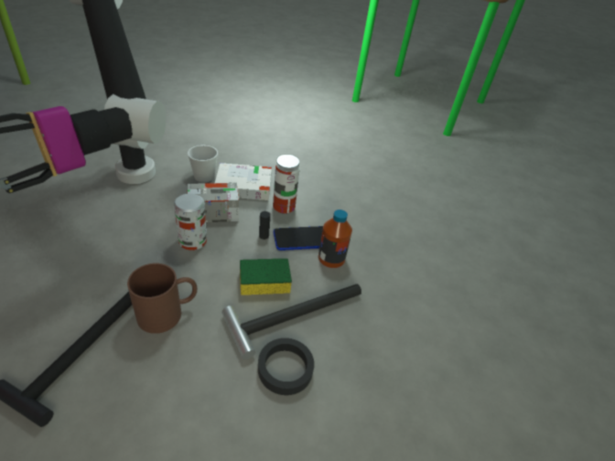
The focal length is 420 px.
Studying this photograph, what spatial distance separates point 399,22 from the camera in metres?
2.615

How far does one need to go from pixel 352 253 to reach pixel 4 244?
802mm

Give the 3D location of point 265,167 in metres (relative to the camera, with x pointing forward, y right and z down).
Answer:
(1.206, -0.120, -0.179)

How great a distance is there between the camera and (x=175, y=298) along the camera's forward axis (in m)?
0.776

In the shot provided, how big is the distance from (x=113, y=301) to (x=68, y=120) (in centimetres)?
36.4

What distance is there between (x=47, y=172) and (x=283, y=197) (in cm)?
53.6

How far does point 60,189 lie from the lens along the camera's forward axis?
1.086 meters

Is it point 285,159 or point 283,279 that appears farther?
point 285,159

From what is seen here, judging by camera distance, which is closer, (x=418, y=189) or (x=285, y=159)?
(x=285, y=159)

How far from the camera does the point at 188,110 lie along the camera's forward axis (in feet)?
4.899

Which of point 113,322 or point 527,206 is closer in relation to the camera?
point 113,322

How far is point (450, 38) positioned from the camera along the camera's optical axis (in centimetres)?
244.7

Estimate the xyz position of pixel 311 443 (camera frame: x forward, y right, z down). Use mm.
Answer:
(681, 6, 342)

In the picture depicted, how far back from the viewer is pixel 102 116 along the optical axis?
71.8cm

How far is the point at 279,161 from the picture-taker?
1.028 m

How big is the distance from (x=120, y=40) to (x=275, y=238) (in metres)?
0.530

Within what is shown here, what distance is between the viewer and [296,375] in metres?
0.767
